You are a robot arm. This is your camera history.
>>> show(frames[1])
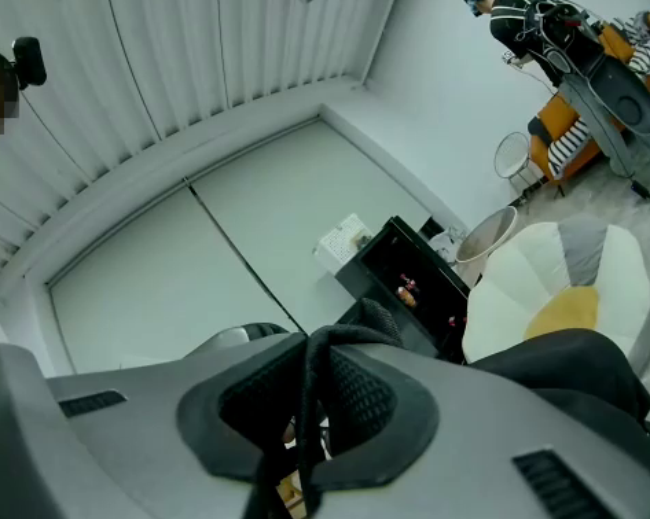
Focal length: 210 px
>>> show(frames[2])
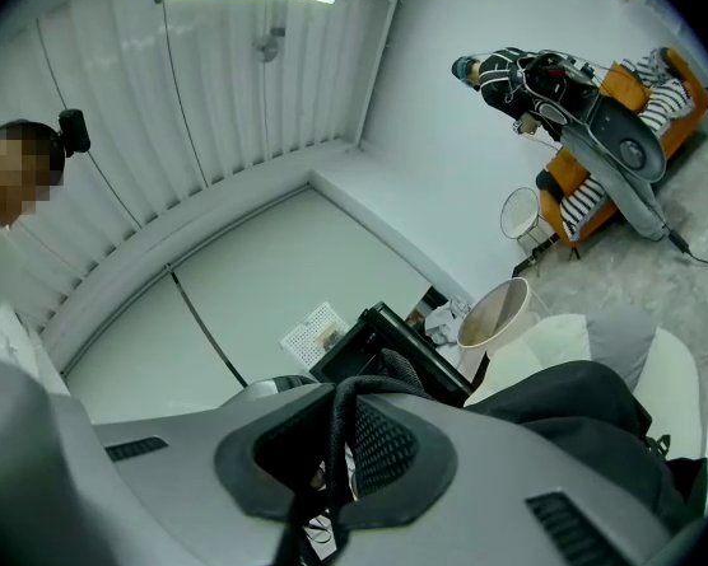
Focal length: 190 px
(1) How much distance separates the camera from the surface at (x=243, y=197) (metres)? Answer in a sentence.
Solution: The distance from the camera to the surface at (x=243, y=197) is 1.64 m.
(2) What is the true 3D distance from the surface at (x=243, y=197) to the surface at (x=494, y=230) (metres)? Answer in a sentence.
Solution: The distance from the surface at (x=243, y=197) to the surface at (x=494, y=230) is 2.81 m.
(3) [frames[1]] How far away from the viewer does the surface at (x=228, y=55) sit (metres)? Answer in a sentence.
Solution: The distance between the lens and the surface at (x=228, y=55) is 1.15 m.
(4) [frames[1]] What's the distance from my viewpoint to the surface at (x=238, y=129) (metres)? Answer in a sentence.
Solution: In camera coordinates, the surface at (x=238, y=129) has a depth of 1.65 m.
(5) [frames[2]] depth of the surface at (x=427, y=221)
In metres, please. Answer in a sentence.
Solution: The estimated depth of the surface at (x=427, y=221) from the camera is 1.97 m.
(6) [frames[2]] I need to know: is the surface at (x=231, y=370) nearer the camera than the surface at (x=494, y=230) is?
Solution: Yes
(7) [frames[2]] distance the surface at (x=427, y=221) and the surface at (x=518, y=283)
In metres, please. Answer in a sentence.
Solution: The surface at (x=427, y=221) and the surface at (x=518, y=283) sit about 1.15 m from each other.
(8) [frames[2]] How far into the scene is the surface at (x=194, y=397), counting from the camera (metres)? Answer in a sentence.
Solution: The surface at (x=194, y=397) lies at roughly 0.97 m from the camera.
